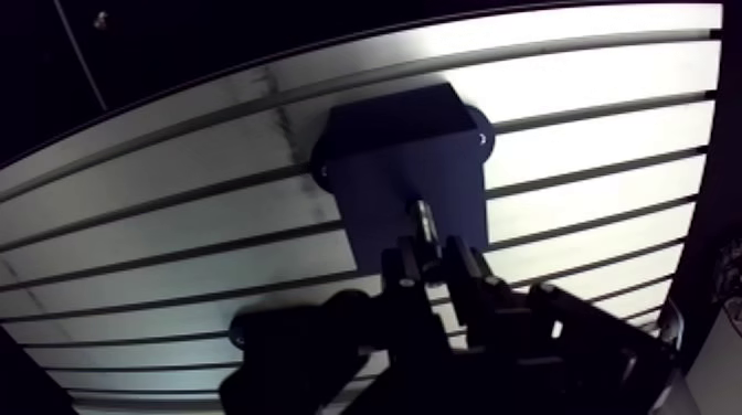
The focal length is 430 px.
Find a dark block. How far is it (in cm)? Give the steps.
Location: (381, 166)
Endpoints: (330, 193), (485, 162)
Apparent size = √((485 - 330)² + (193 - 162)²) = 158 px
Physical size ≈ 7.6 cm
Depth = focal length · physical size / apparent size = 430 · 7.6 / 158 = 20.7 cm
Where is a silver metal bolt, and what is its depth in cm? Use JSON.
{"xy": [423, 219], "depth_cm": 19.1}
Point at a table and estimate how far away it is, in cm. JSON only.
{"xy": [596, 78], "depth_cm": 23.6}
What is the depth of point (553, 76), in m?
0.24
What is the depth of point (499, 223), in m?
0.30
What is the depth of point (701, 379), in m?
1.97
